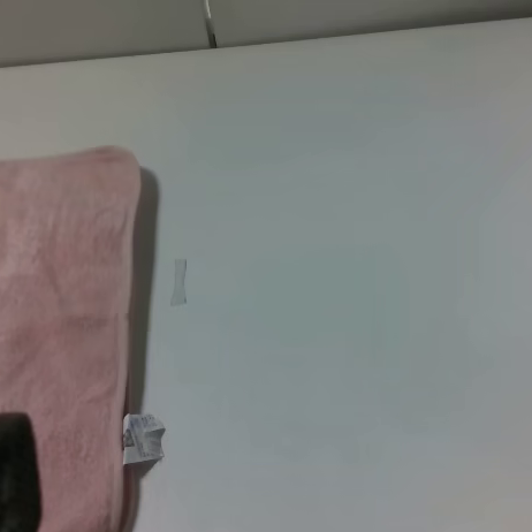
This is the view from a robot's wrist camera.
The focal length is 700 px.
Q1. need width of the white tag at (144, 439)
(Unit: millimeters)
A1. 22 mm

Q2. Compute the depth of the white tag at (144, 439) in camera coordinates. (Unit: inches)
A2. 16 in

